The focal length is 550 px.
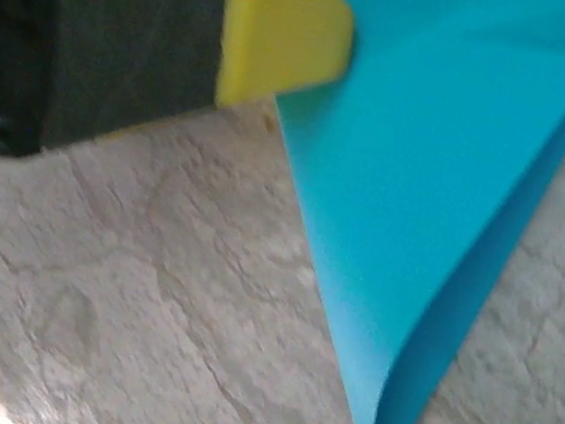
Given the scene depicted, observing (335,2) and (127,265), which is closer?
(335,2)

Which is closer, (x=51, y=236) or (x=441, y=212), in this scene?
(x=441, y=212)

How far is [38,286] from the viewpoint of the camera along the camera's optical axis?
0.681ft

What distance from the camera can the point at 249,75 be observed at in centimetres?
10.9

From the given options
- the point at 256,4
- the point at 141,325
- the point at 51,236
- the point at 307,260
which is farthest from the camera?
the point at 51,236

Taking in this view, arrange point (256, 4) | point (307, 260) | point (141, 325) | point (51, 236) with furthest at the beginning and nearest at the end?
1. point (51, 236)
2. point (141, 325)
3. point (307, 260)
4. point (256, 4)

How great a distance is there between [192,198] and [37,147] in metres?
0.060

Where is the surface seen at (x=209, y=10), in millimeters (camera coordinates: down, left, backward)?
(-37, 13, -103)

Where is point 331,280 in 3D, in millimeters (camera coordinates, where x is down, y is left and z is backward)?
(17, -12, -133)

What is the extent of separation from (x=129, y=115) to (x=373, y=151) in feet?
0.181

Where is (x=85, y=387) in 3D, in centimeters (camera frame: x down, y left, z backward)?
(6.4, 7.2, -19.1)

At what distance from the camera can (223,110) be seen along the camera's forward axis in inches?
6.20

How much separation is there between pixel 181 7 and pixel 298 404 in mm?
98

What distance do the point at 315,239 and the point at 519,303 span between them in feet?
0.156

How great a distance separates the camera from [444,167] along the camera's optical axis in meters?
0.119

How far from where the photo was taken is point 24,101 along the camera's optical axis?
109mm

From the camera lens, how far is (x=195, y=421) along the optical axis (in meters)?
0.161

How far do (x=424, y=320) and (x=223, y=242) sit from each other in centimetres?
6.2

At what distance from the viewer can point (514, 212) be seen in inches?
4.41

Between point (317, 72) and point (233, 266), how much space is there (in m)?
0.058

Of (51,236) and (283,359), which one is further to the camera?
(51,236)

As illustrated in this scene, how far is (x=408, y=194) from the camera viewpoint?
0.123 meters

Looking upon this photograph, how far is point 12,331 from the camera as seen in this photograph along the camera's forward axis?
219 mm
